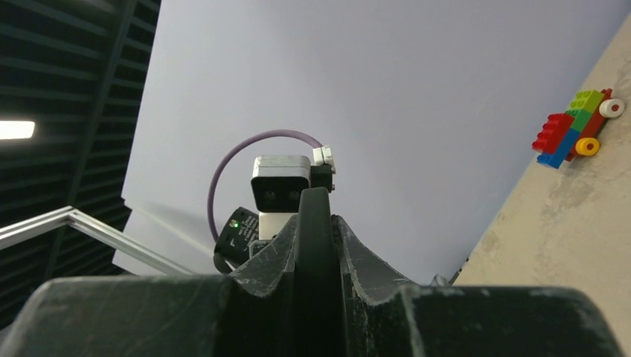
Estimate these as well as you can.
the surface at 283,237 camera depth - 11.2 centimeters
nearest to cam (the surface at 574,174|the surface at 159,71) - The surface at 574,174
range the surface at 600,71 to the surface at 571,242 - 33.1 centimeters
